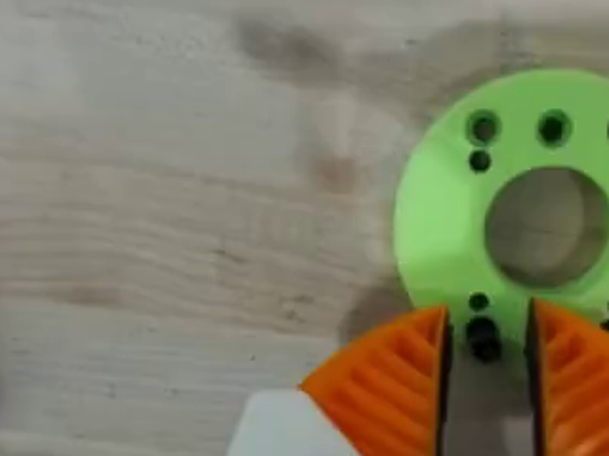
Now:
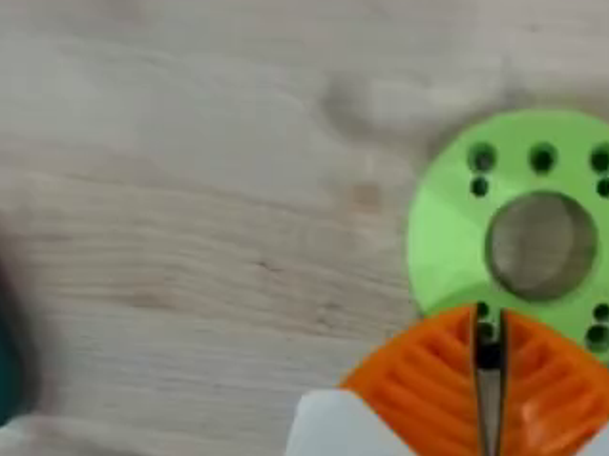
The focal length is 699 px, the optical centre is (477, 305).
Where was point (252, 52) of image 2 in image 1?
[199, 2]
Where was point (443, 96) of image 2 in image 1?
[427, 54]
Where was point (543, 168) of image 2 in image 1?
[553, 140]
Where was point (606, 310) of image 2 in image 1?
out of view
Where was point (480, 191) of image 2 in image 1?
[479, 166]
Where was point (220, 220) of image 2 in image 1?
[169, 202]
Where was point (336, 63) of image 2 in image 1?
[300, 16]
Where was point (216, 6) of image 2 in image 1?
out of view
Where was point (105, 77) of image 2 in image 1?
[23, 33]
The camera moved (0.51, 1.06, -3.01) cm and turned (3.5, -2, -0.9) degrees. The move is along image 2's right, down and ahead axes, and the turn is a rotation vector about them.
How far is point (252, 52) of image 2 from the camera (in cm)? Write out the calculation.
Same point in image 1: (199, 2)
Lens distortion: small
Without the rotation = (199, 2) rotated by (-3.5, 2, 0.9) degrees = (237, 51)
Disparity in x = 237 - 252 = -15 px
Pixels from centre = 237 - 477 = -240 px
Depth = (focal length * move right - pixels from centre * move ahead) / disparity = (699 * 0.51 - (-240) * (-3.01)) / (-15) = (356.49 - 722.4) / (-15) = -365.91 / (-15) = 24.4 cm
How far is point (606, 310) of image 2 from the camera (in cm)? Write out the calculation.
Same point in image 1: out of view, so can't triangulate
Depth by eye: about 22.4 cm
